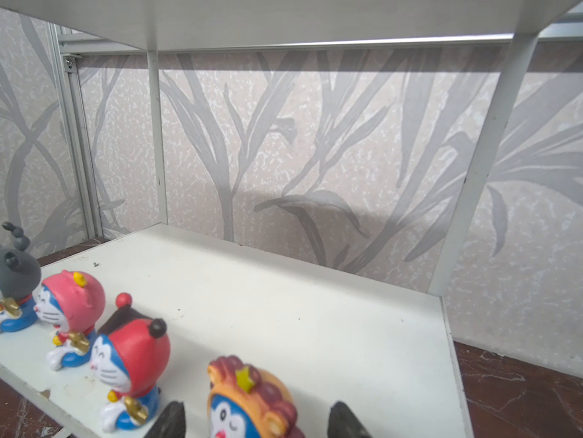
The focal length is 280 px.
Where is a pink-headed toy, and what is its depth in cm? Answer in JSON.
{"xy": [69, 298], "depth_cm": 12.7}
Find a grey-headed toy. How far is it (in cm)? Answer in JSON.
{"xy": [5, 277], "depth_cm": 14.7}
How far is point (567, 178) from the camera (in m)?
0.359
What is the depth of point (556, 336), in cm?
41.4
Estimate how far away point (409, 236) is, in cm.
45.7
